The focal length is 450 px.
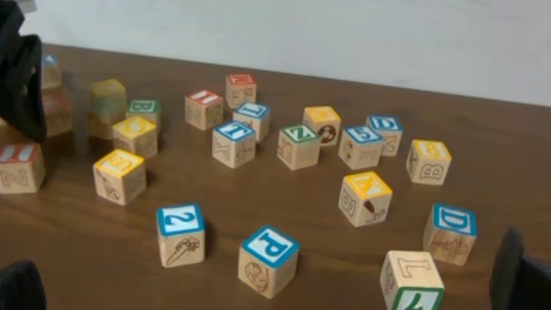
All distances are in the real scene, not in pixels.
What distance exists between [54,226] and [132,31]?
0.361 m

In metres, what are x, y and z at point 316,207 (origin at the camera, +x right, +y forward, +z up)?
(0.034, 0.386, -0.044)

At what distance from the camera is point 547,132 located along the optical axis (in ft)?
1.767

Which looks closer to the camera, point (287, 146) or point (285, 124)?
point (287, 146)

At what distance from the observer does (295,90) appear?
577mm

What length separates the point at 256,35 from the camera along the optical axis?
0.598m

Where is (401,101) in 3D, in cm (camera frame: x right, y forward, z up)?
(16.1, 57.6, 6.9)

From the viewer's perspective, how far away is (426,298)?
0.947 ft

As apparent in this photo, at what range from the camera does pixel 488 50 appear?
571 mm

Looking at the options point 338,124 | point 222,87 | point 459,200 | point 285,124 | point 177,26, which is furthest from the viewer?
point 177,26

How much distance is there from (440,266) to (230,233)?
0.160 m

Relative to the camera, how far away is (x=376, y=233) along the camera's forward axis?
365 mm

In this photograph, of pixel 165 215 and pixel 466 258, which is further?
pixel 466 258

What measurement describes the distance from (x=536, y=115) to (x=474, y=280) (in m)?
0.340

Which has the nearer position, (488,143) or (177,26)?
(488,143)

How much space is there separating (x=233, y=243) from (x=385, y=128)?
0.200m

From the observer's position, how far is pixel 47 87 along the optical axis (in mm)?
514

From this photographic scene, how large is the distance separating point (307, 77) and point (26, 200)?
383 mm

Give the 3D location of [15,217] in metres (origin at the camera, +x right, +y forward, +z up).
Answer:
(-0.202, 0.342, -0.048)

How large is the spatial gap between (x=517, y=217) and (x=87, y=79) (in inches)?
19.59

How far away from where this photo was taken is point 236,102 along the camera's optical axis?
51.3 centimetres

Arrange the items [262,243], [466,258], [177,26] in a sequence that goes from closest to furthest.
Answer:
[262,243], [466,258], [177,26]

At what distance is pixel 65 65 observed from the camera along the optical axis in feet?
1.909
